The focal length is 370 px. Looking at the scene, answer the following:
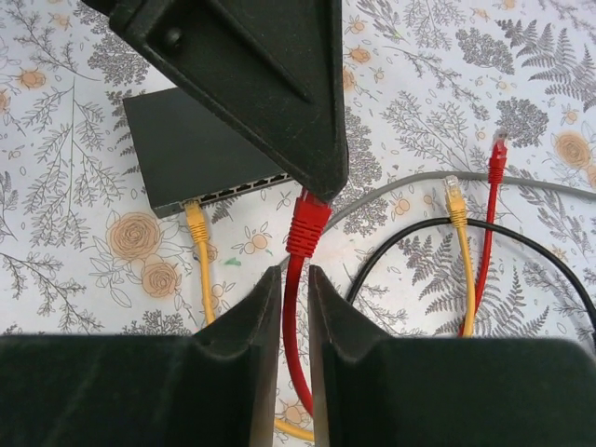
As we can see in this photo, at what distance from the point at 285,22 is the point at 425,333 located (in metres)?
0.259

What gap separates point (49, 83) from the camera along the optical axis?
1.046ft

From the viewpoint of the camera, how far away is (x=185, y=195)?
0.911 ft

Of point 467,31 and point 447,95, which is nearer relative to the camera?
point 447,95

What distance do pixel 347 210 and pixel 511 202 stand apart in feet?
0.533

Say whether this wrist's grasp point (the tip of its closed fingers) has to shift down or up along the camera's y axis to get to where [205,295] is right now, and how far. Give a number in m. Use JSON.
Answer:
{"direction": "down", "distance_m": 0.030}

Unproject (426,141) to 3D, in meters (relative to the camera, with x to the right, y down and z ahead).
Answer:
(0.122, -0.083, 0.350)

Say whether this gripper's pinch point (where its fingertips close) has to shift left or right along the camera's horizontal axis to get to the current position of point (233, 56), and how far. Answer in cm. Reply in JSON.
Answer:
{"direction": "left", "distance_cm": 1.9}

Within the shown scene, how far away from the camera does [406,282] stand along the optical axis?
1.000 feet

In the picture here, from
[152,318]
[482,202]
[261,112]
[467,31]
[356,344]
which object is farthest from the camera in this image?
[467,31]

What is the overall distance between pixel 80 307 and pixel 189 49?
23.4 cm

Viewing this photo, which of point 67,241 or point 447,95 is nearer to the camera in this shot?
point 67,241

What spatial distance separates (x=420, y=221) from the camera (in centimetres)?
31.7

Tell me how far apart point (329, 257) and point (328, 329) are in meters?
0.220

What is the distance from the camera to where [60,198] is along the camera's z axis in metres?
0.290

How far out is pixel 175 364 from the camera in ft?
0.112

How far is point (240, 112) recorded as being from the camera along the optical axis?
0.117 metres

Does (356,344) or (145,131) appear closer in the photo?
(356,344)

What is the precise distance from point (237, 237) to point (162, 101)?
12.8 cm

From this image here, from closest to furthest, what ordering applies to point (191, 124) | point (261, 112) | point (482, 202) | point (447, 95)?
point (261, 112), point (191, 124), point (482, 202), point (447, 95)

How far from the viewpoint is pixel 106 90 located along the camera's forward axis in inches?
12.74

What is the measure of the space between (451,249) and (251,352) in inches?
11.47

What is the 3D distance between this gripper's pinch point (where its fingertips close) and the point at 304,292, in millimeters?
147

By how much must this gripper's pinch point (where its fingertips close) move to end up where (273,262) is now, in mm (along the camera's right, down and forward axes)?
(-19, 9, 147)

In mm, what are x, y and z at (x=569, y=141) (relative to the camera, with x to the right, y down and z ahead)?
(280, -89, 373)

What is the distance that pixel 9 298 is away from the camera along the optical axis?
26.4 cm

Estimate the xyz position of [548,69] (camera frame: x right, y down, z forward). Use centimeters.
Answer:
(27.7, -17.5, 40.0)
